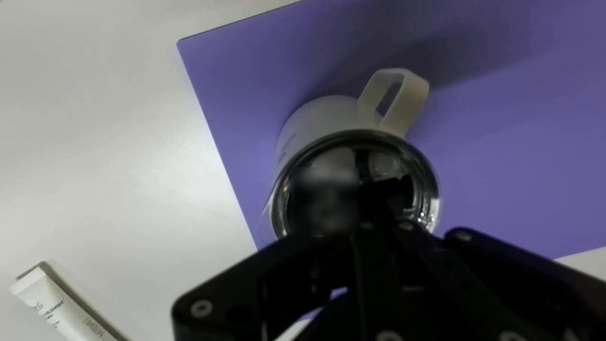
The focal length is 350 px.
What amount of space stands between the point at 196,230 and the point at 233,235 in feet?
0.099

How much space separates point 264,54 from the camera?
9.52 inches

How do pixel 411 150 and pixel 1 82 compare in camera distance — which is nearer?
pixel 411 150

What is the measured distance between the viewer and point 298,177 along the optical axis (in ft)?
0.568

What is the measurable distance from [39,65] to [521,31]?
33.3 cm

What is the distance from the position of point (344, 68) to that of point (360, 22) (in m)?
0.032

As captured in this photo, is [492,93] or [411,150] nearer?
[411,150]

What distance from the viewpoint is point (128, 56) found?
238 millimetres

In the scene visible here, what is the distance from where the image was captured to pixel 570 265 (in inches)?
12.51

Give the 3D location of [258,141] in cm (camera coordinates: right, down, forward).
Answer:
(-3.5, -2.3, 26.4)

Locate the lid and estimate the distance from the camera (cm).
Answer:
(386, 166), 17.5 cm

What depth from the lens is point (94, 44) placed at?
0.769 feet

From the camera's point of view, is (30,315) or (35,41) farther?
(30,315)

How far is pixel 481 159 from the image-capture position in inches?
10.87

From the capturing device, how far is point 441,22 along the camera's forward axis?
0.238 meters

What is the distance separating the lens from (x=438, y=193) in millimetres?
175

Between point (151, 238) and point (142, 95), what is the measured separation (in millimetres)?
119

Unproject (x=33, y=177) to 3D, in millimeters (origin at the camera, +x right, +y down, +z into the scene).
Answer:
(-208, 4, 267)
